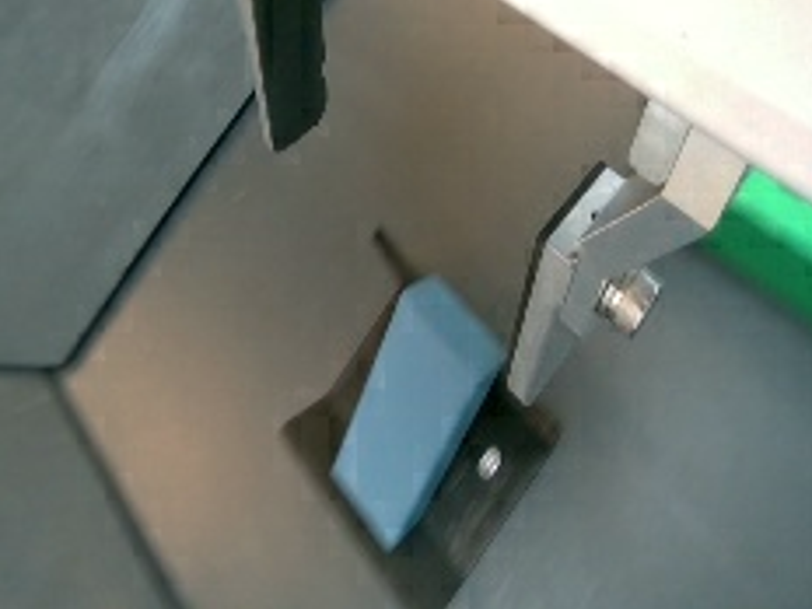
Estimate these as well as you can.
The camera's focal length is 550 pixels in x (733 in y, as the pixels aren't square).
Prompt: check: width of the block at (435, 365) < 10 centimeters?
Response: Yes.

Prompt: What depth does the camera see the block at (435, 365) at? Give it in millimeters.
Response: About 256 millimeters from the camera.

